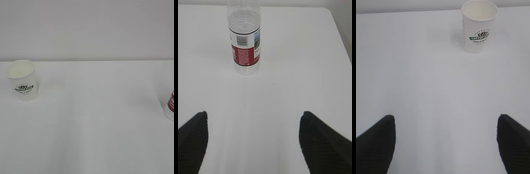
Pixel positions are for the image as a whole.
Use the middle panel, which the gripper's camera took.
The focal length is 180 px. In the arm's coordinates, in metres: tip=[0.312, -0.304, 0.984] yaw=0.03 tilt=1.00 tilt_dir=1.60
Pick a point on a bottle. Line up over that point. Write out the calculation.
Bottle: at (244, 40)
Spot straight below the gripper: (249, 164)
Error right in the picture ≈ -0.009 m
Error up in the picture ≈ 0.207 m
Picture right, in the arm's axes = (cos(yaw), sin(yaw)) = (cos(0.03), sin(0.03)) = (1.000, 0.030)
Picture up, in the arm's axes = (-sin(yaw), cos(yaw)) = (-0.030, 1.000)
Move = error right × picture right + error up × picture up = -0.009 × (1.000, 0.030) + 0.207 × (-0.030, 1.000) = (-0.015, 0.207) m
Goal = tip + move = (0.312, -0.304) + (-0.015, 0.207) = (0.297, -0.097) m
Distance to move = √((-0.015)² + 0.207²) = 0.208 m
Lined up already (within 0.02 m)? 0.208 ≥ 0.02, so no
